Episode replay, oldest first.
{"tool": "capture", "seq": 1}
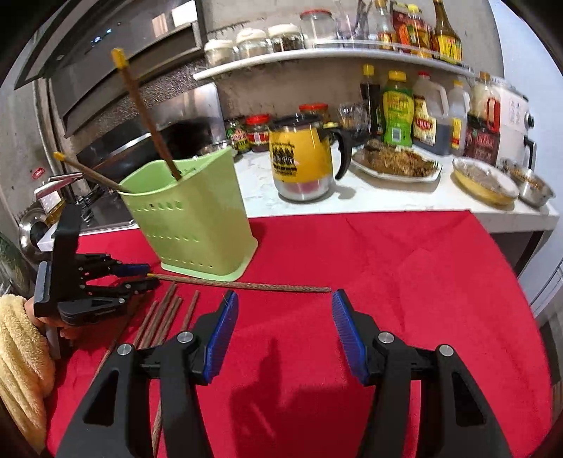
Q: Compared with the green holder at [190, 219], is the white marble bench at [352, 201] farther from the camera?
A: Yes.
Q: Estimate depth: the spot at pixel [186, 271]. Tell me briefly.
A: Roughly 261 mm from the viewpoint.
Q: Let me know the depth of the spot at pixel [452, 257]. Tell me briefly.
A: Around 213 mm.
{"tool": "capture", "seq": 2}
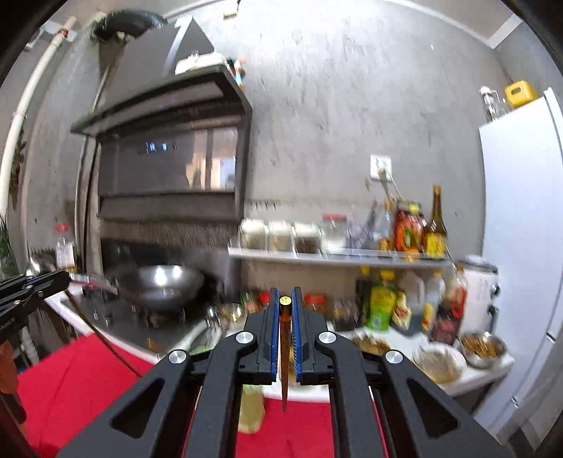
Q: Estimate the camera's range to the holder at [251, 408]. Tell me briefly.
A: I'd estimate 298 mm.
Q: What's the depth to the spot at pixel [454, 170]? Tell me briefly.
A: 672 mm from the camera.
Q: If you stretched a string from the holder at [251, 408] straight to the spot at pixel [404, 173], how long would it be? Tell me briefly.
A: About 867 mm, straight-line.
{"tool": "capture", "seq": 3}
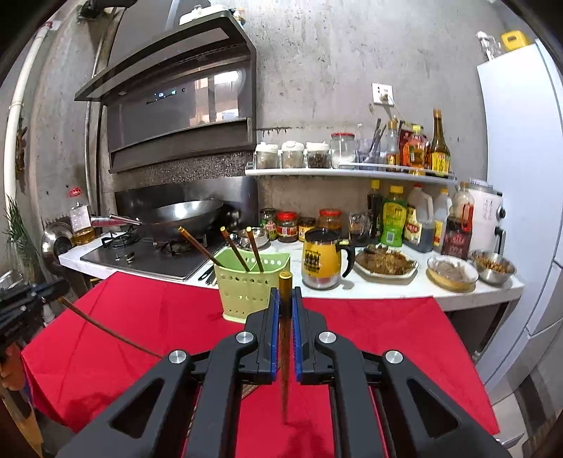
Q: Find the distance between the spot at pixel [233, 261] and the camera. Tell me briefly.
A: The depth is 452 mm.
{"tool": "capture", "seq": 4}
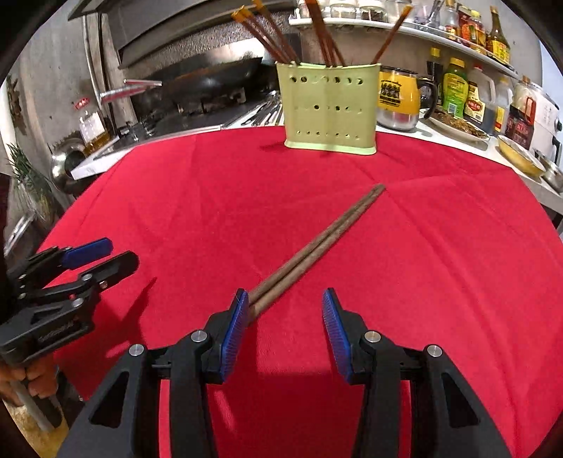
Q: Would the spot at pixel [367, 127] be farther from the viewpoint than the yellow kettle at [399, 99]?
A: No.
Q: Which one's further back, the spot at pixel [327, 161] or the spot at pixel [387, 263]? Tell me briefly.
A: The spot at pixel [327, 161].
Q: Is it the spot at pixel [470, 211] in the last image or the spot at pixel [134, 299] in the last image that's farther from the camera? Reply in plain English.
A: The spot at pixel [470, 211] in the last image, I'd say.
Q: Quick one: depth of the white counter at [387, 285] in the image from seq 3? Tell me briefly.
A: The depth is 531 mm.
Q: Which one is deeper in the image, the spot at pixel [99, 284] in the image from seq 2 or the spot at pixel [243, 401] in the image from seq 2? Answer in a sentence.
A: I'd go with the spot at pixel [99, 284] in the image from seq 2.
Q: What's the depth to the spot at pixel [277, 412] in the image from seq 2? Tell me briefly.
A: That's 354 mm.
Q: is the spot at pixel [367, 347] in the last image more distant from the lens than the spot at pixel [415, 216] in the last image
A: No.
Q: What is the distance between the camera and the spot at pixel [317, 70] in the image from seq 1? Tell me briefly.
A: I'd estimate 490 mm.
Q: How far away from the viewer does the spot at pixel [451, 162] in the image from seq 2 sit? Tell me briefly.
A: I'd say 670 mm.
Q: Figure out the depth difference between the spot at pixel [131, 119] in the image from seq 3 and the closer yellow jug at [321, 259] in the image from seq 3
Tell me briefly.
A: My estimate is 266 mm.
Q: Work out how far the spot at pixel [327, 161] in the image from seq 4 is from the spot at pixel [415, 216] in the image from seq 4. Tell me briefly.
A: About 136 mm apart.
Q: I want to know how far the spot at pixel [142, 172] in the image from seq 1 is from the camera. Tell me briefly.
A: Maybe 234 mm.
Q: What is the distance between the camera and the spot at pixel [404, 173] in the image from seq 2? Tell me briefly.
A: Looks like 714 mm.
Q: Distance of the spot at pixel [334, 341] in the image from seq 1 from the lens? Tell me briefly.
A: Maybe 174 mm.
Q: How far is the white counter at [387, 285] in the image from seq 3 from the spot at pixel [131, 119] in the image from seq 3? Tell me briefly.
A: Approximately 1303 mm.
